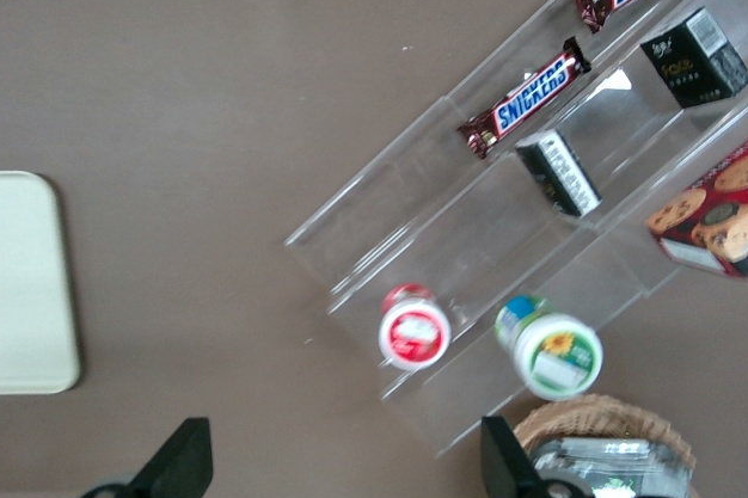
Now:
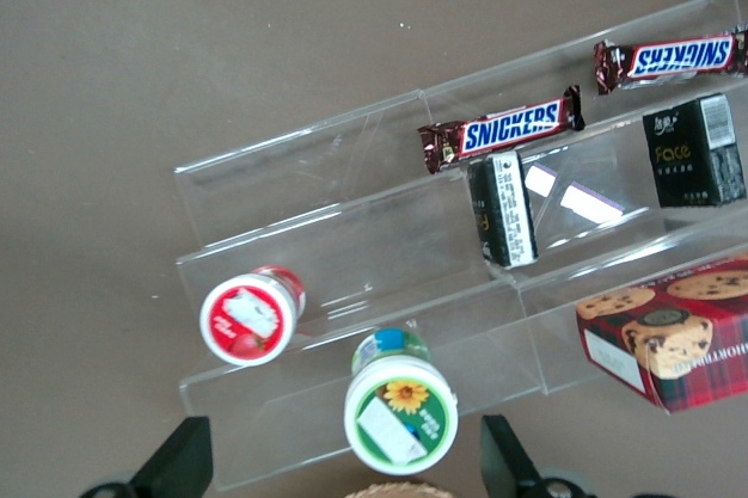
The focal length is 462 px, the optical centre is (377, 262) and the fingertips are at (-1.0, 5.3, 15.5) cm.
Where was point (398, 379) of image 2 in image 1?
[550, 335]
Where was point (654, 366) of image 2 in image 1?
[725, 252]
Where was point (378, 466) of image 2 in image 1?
[557, 396]
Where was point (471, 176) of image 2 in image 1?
[523, 157]
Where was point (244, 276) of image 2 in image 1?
[399, 305]
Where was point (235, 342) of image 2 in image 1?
[414, 352]
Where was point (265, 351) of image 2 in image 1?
[437, 350]
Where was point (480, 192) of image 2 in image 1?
[538, 169]
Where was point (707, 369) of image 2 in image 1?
out of view
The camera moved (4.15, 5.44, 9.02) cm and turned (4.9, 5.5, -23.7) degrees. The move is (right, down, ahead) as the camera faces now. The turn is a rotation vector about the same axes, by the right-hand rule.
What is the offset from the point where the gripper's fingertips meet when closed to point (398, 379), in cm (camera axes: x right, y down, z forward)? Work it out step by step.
Match in image 1: (550, 335)
Lens distortion: small
With the camera's turn undone = (550, 335) rotated by (-4.9, -5.5, 23.7) degrees = (454, 427)
Shift in x = 454 - 398 = 56 px
Pixels from centre = 454 - 377 = 77 px
Depth = (focal length * move right - pixels from centre * move ahead) / shift = (462 * 4.15 - 77 * 9.02) / 56 = (1917.3 - 694.54) / 56 = 1222.76 / 56 = 21.8 cm
Right of the camera = (x - centre x) * depth / focal length = (398 - 377) * 21.8 / 462 = 1.0 cm
Down from the camera = (y - centre y) * depth / focal length = (379 - 262) * 21.8 / 462 = 5.5 cm
From the fingertips = (right, down, depth) - fingertips = (1.0, 5.5, 21.8) - (-1.0, 5.3, 15.5) = (2.0, 0.2, 6.3) cm
Would closing now pinch that exact spot? no
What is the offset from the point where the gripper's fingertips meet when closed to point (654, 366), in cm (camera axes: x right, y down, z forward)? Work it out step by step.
Match in image 1: (725, 252)
Lens distortion: small
With the camera's turn undone = (725, 252) rotated by (-4.9, -5.5, 23.7) degrees = (634, 415)
Shift in y = 415 - 366 = 49 px
Pixels from centre = 415 - 262 = 153 px
Depth = (focal length * move down - pixels from centre * move ahead) / shift = (462 * 5.44 - 153 * 9.02) / 49 = (2513.28 - 1380.06) / 49 = 1133.22 / 49 = 23.1 cm
Right of the camera: about 14.0 cm
Down from the camera: about 5.3 cm
From the fingertips = (right, down, depth) - fingertips = (14.0, 5.3, 23.1) - (-1.0, 5.3, 15.5) = (15.0, 0.0, 7.6) cm
Would closing now pinch that exact spot? no
